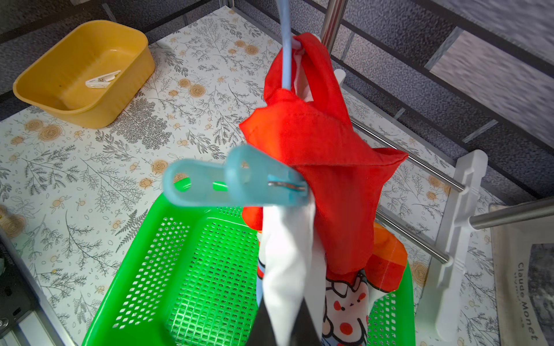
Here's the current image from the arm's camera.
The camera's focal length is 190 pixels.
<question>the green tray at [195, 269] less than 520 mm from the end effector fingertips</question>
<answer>yep</answer>
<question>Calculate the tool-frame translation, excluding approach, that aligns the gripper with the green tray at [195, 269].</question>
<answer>left: 146 mm; down: 195 mm</answer>
